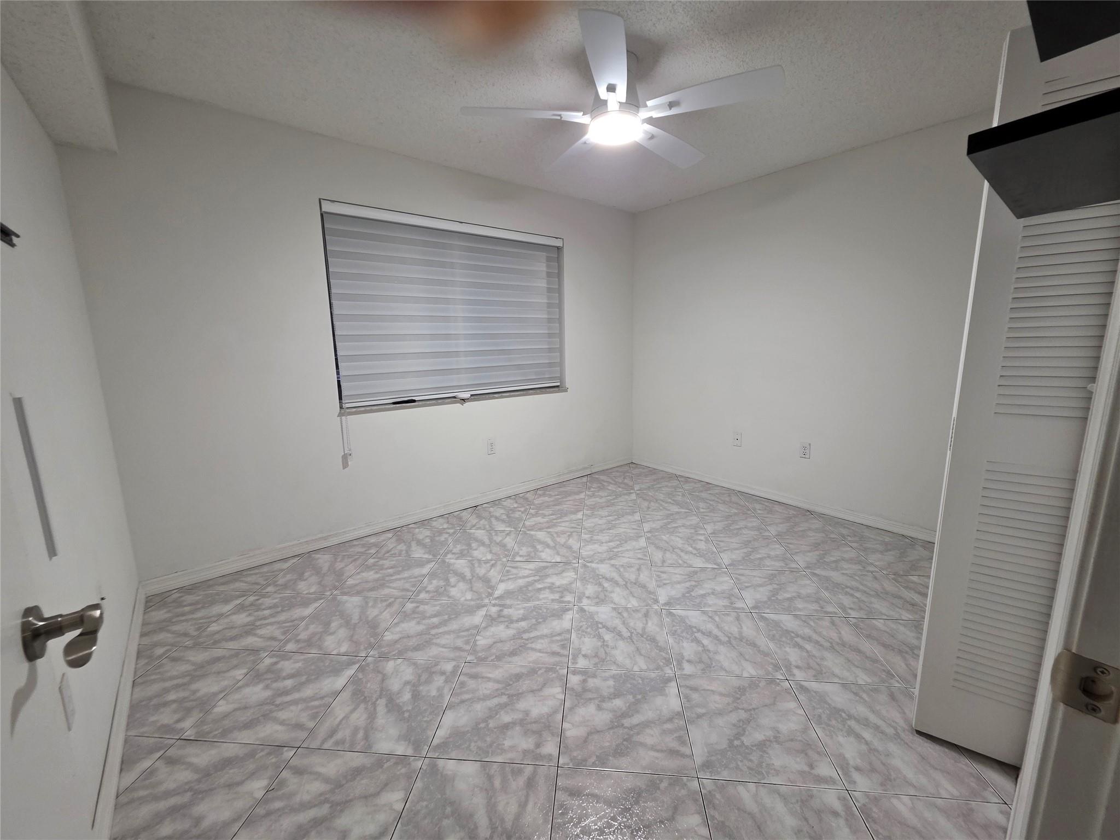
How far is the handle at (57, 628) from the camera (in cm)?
49.4
